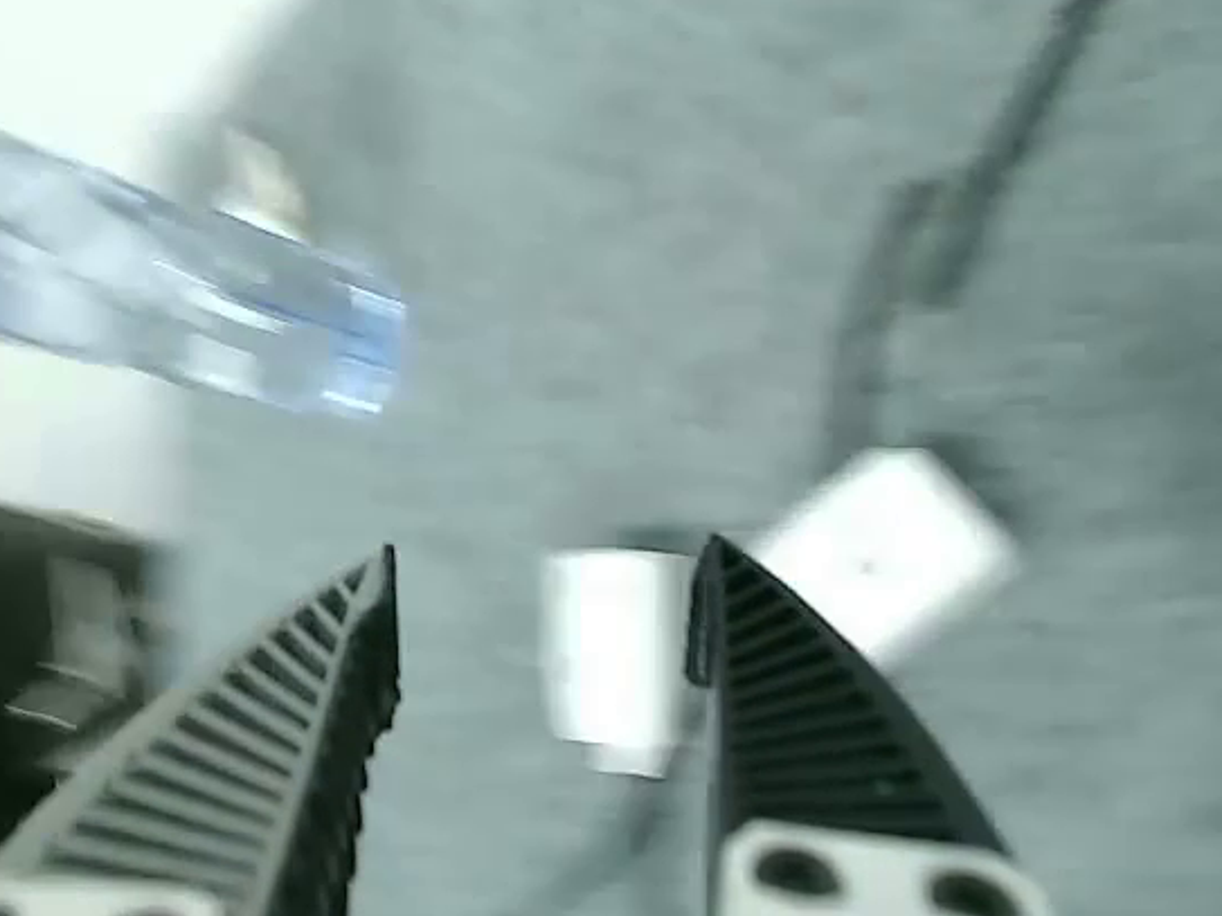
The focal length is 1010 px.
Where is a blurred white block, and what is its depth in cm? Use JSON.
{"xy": [611, 658], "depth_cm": 26.3}
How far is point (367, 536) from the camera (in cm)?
36.9
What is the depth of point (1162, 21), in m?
0.200
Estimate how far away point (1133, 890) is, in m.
0.184
